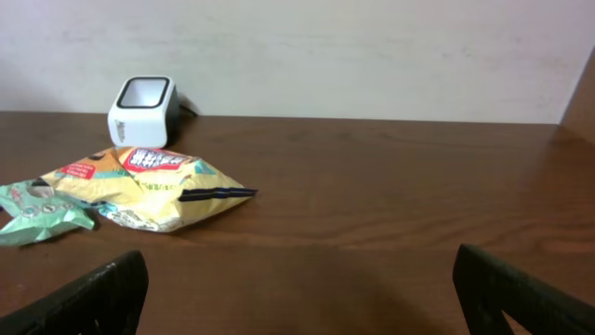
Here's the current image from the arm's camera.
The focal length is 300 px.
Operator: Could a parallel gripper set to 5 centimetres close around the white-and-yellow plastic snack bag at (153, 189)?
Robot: nope
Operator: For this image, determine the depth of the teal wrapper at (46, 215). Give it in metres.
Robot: 0.311 metres
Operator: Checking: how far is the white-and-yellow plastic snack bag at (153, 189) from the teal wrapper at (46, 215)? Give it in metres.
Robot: 0.109 metres
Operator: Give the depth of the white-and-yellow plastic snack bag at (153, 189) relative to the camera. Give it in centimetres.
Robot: 32.7 centimetres
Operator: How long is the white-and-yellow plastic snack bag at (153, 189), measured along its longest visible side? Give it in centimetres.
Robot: 22.3 centimetres
